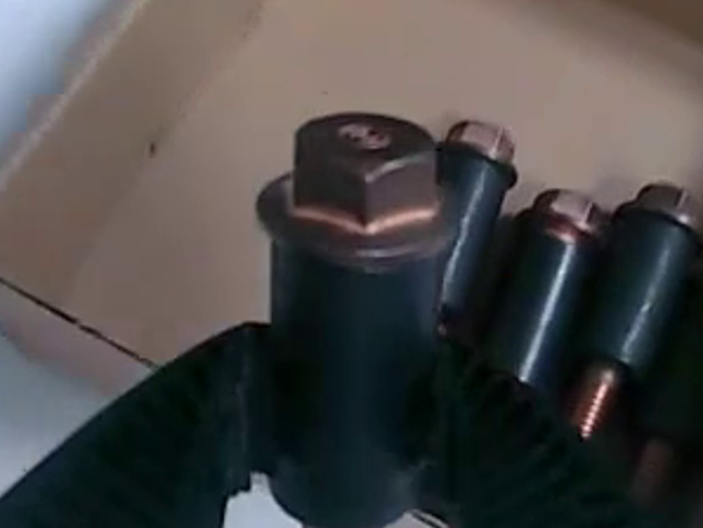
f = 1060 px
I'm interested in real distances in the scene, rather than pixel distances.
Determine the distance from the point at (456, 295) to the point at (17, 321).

around 87 mm

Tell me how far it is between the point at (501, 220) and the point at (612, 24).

around 65 mm

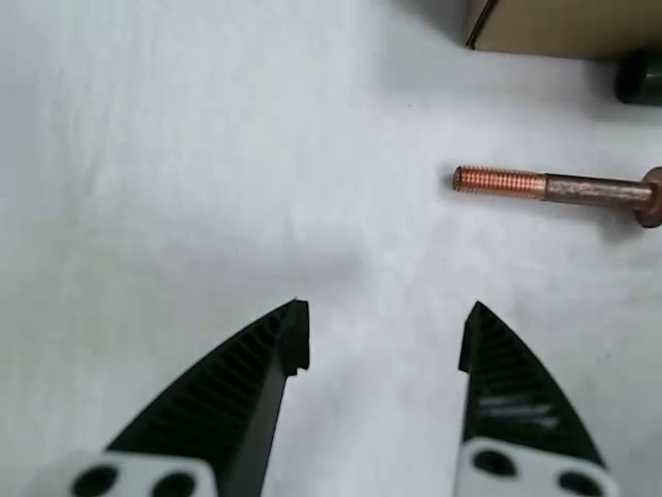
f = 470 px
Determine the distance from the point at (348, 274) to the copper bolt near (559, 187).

around 77 mm

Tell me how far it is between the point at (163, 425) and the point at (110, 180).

around 113 mm

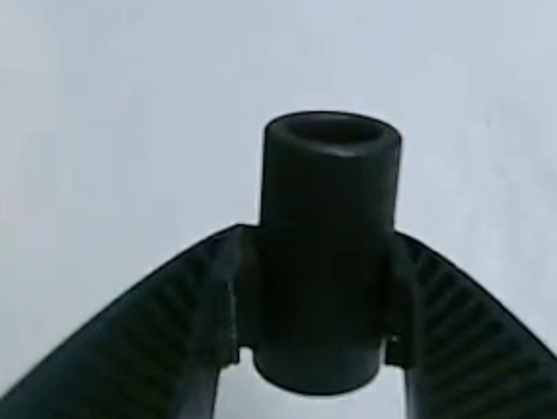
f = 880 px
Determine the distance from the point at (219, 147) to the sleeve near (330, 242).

around 130 mm

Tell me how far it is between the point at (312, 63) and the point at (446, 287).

around 151 mm

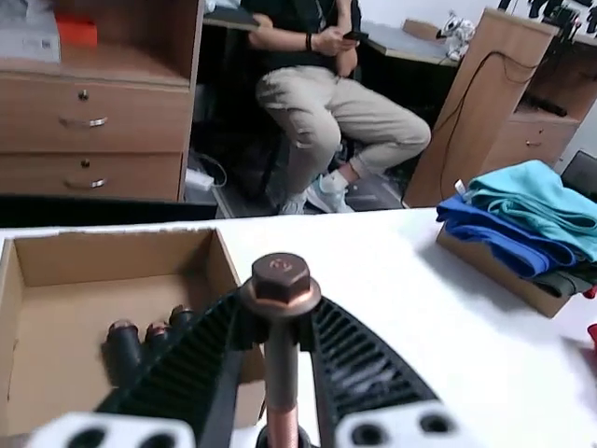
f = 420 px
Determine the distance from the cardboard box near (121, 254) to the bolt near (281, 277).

around 266 mm

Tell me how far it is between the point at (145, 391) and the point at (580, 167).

around 2959 mm

